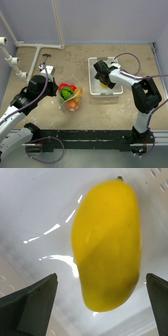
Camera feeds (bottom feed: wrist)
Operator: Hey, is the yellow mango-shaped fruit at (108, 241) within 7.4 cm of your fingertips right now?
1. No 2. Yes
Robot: 2. Yes
